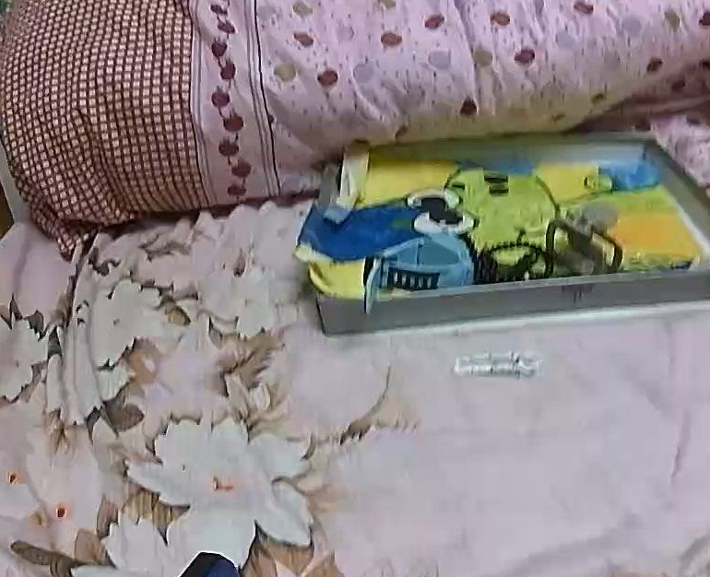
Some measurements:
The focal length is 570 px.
Question: Find the difference in distance from the camera, the spot at pixel column 702, row 135 versus the spot at pixel column 421, row 506. (in cm) No need to be exact.
Answer: 27

Question: Distance of the spot at pixel column 384, row 565 from the lens in cm? No need to be exact.
Answer: 24

Question: What's the length of the vector from the spot at pixel column 421, row 506 to the spot at pixel column 702, row 135 in cm? No need to be exact.
Answer: 54

Question: Ranking the spot at pixel column 383, row 536 and the spot at pixel column 626, row 46 by distance from the camera, which comes out farther?
Answer: spot at pixel column 626, row 46

Question: How do the spot at pixel column 701, row 276 and the spot at pixel column 541, row 259 compare, which is closer to the camera?
Answer: spot at pixel column 701, row 276

